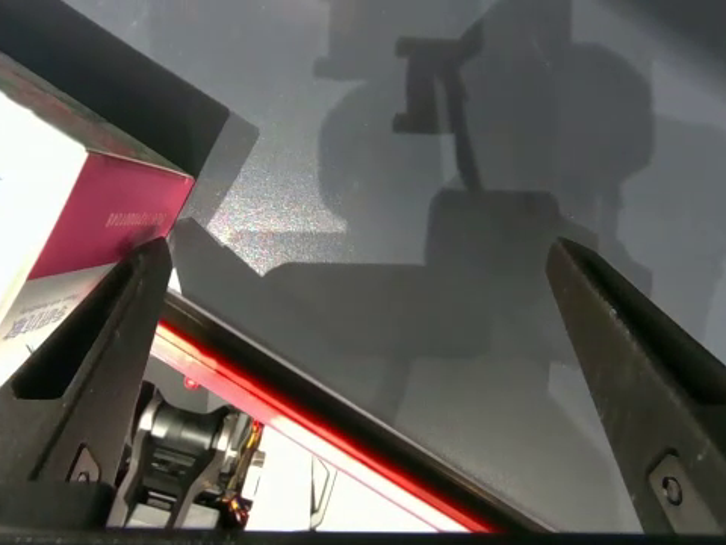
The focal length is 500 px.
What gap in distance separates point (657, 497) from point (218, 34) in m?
0.143

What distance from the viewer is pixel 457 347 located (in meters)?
0.154

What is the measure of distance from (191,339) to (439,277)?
7.6cm

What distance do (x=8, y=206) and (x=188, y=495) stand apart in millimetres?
813

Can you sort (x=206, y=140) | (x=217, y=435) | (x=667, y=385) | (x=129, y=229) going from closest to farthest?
(x=667, y=385) < (x=129, y=229) < (x=206, y=140) < (x=217, y=435)

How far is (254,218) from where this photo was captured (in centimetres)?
14.2

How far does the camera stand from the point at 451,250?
14.9 centimetres

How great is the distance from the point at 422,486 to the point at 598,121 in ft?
0.396

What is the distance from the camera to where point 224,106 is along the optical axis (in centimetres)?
13.6

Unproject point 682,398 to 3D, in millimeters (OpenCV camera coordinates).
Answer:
(48, 19, 79)

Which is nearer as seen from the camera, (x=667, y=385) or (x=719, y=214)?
(x=667, y=385)

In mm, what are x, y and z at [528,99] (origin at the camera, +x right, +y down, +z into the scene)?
(46, -49, 144)

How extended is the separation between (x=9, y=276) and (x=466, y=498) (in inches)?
5.60

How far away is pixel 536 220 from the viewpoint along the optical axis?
0.150 meters

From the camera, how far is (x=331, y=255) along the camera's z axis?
146 millimetres

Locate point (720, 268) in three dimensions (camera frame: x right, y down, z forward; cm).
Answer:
(10.6, -0.1, 15.7)

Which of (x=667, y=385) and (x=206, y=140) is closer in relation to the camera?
(x=667, y=385)

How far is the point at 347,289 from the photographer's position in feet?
0.488

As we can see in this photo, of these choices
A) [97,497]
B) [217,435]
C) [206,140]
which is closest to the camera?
[97,497]

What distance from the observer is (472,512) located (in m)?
0.159

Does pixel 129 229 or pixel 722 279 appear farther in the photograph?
pixel 722 279

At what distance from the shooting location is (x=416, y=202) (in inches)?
5.75
